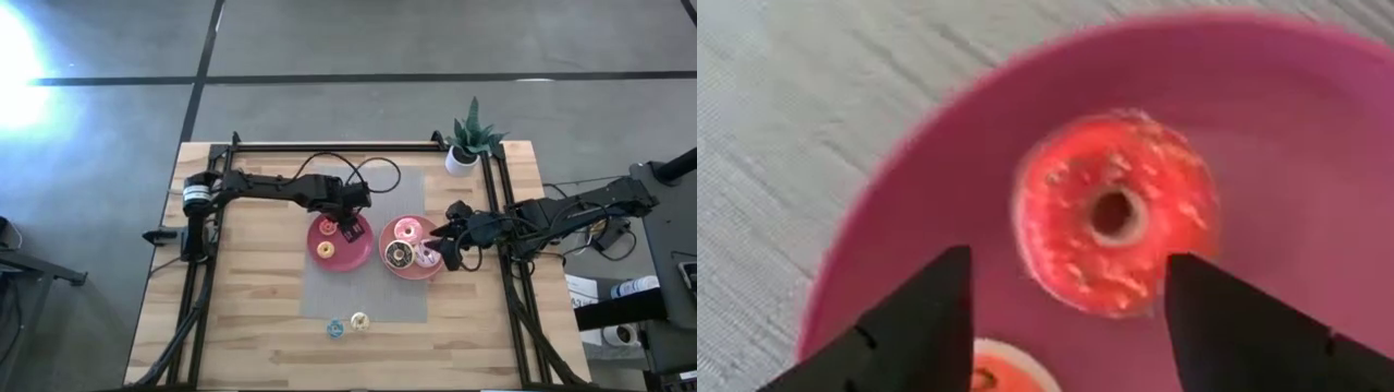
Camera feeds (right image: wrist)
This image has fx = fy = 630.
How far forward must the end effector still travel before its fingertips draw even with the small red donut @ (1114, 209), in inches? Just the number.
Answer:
2.2
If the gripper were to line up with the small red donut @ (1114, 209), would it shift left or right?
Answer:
right
